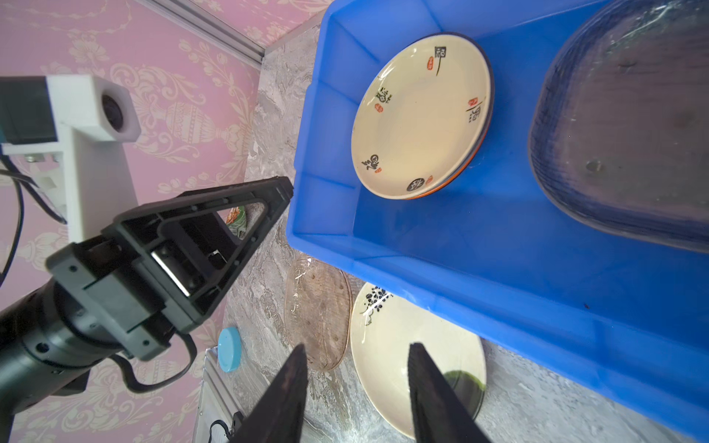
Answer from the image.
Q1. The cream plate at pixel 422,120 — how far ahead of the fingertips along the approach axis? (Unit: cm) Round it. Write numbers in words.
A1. twenty centimetres

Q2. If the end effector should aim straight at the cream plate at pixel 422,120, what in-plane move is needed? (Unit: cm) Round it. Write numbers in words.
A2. seven centimetres to the right, five centimetres up

